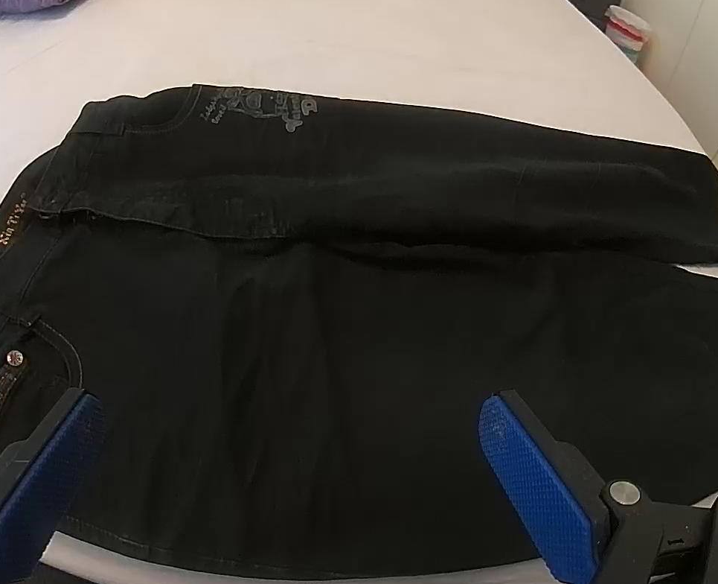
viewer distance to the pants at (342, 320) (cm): 25
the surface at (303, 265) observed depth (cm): 26
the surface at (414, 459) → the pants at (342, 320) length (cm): 8
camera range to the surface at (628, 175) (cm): 33
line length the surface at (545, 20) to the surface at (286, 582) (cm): 91
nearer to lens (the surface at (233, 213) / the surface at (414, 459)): surface at (414, 459)
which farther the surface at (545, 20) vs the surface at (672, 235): surface at (545, 20)
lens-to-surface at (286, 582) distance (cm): 18
